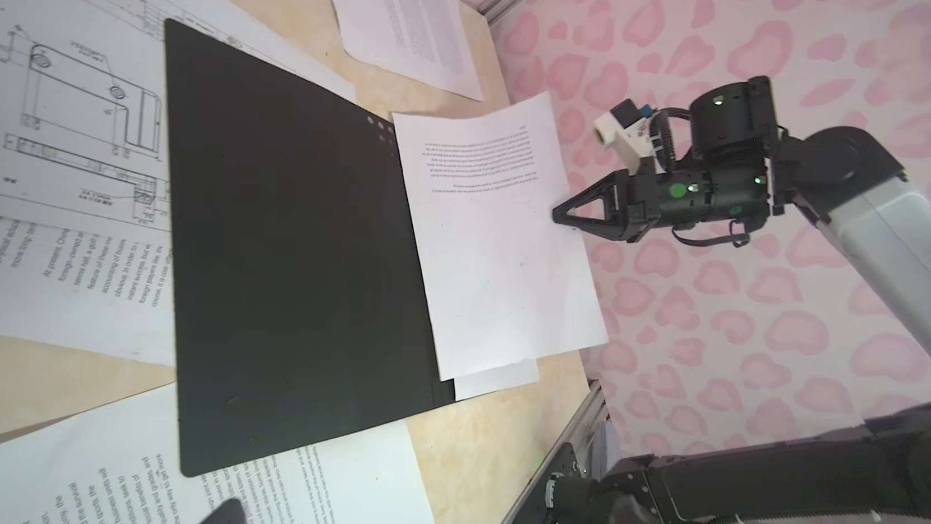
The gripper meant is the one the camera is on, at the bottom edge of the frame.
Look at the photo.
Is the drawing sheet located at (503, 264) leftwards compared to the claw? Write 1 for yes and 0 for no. 0
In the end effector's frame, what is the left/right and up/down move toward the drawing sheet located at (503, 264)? 0.099 meters to the right; 0.076 meters down
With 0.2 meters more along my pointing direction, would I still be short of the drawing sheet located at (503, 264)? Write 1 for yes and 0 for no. 1
